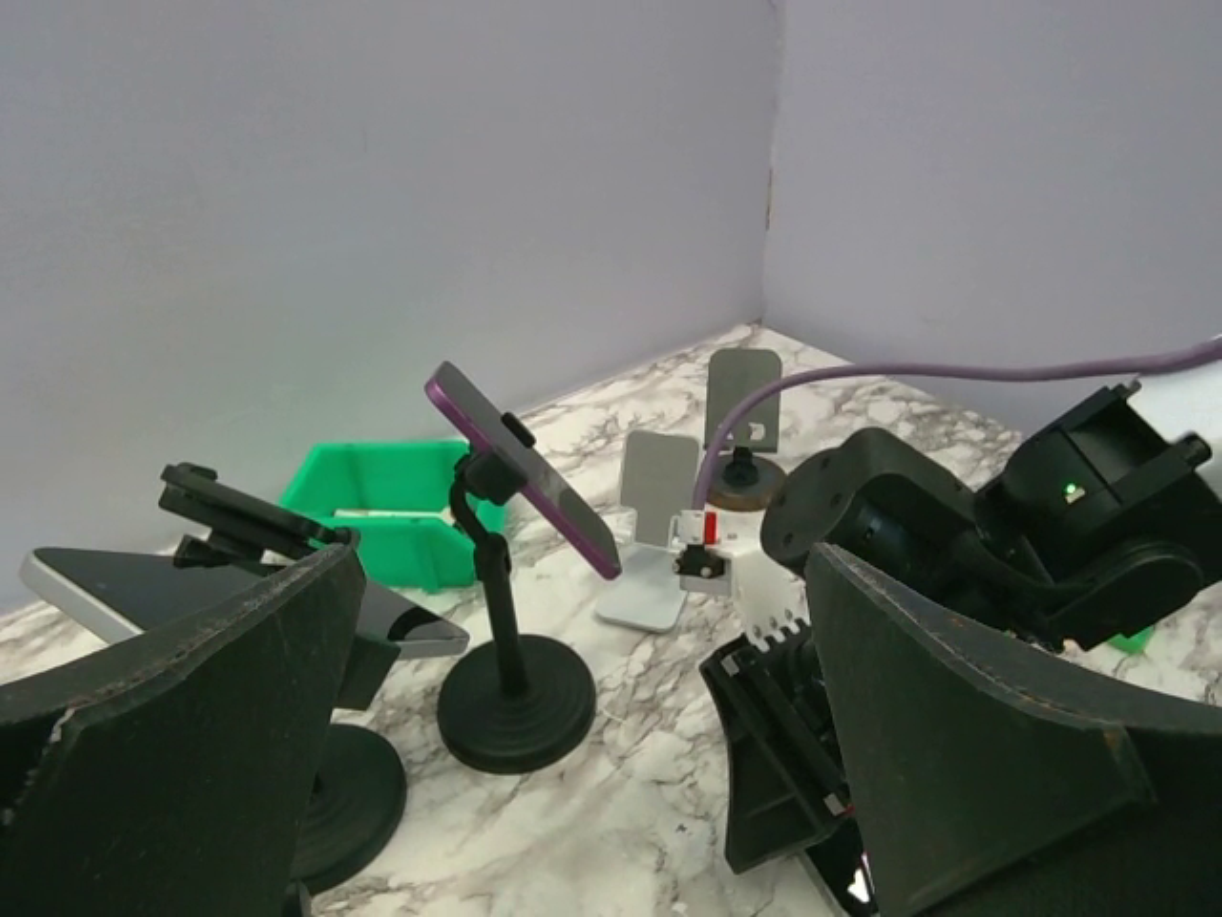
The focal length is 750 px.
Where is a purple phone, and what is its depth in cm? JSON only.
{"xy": [455, 396], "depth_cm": 38.4}
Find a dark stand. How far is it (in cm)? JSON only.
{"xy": [516, 705], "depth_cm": 51.4}
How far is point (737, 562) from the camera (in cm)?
39.7
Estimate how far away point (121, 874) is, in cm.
7.7
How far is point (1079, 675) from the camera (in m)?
0.083
